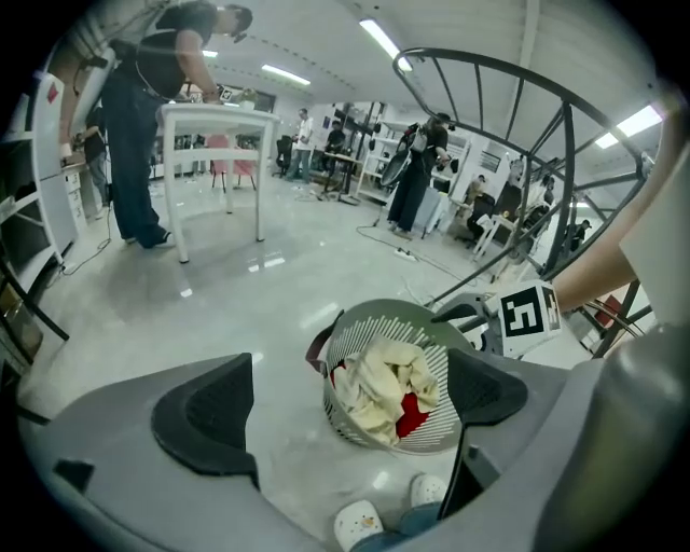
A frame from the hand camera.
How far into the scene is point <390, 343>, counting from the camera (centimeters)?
44.3 centimeters
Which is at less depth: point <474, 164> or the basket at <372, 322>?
The basket at <372, 322>
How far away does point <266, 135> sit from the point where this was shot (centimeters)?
66.1 centimeters
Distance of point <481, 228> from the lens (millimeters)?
2647 millimeters
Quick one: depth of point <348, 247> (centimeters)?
128.9 centimeters
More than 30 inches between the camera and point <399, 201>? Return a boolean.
True
